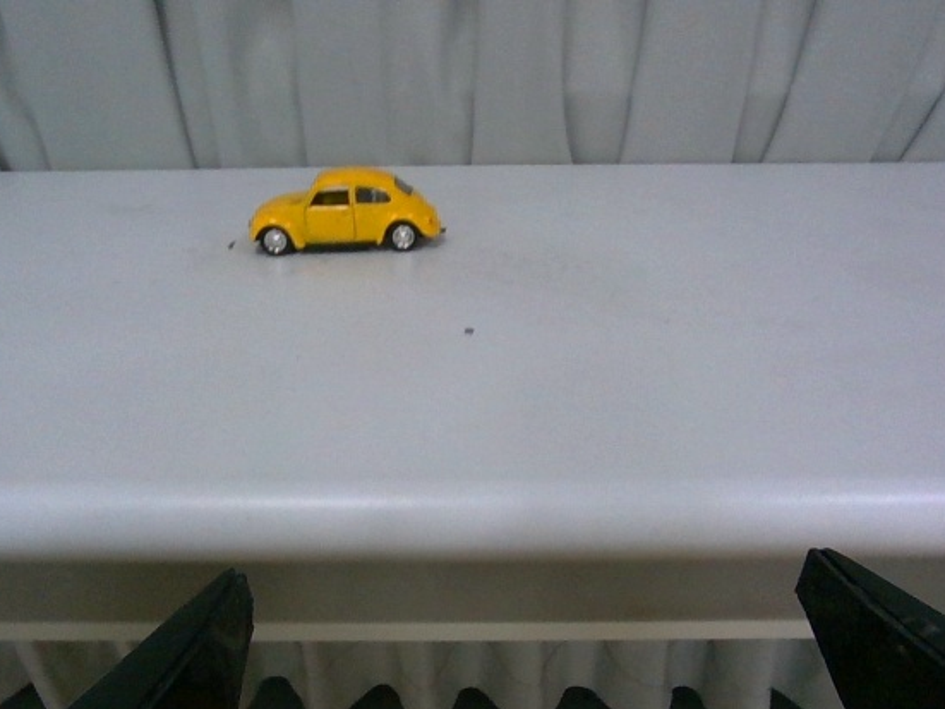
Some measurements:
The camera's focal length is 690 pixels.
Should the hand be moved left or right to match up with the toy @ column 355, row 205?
Left.
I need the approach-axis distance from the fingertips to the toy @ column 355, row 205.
36 cm.
